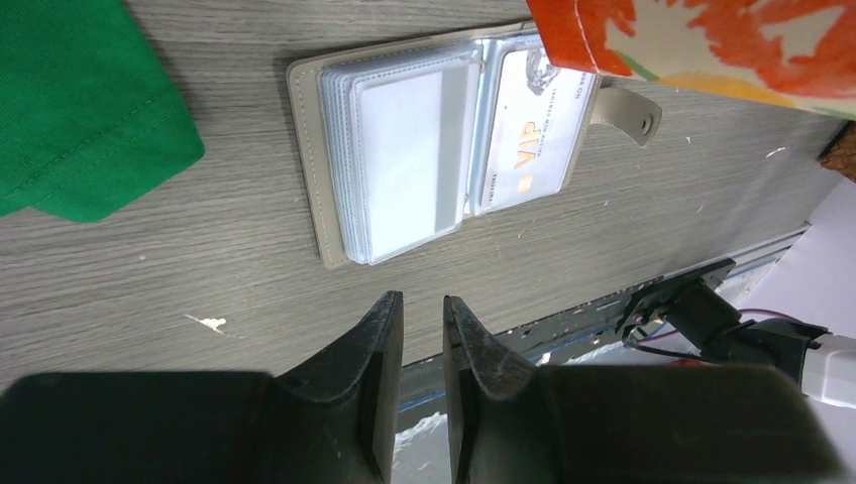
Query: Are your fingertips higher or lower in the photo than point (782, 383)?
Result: higher
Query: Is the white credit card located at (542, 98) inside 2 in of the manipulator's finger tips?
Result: no
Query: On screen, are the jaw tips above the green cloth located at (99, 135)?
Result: no
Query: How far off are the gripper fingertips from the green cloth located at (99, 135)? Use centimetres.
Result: 10.9 cm
